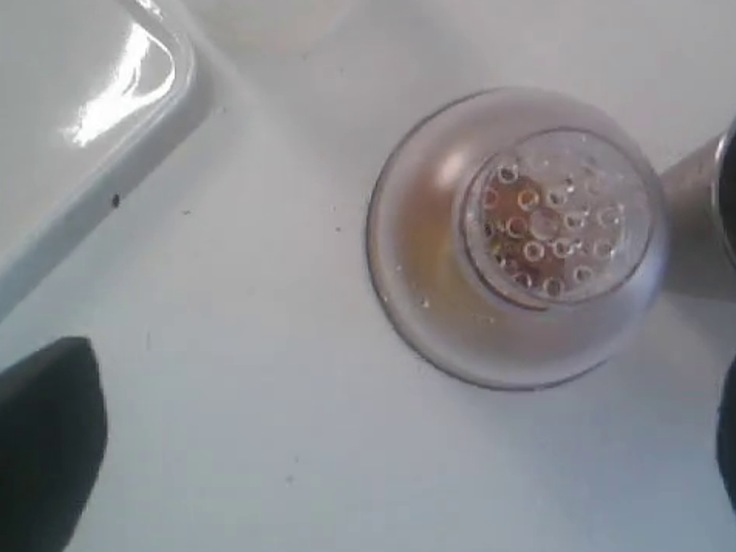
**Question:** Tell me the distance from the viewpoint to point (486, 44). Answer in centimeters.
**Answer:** 37.5

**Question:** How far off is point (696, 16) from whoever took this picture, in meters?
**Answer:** 0.375

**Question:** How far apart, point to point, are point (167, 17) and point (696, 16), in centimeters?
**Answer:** 26.6

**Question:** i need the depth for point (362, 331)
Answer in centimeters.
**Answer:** 36.5

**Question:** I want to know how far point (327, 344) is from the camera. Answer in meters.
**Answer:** 0.365

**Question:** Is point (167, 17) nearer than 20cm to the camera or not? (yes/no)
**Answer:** no

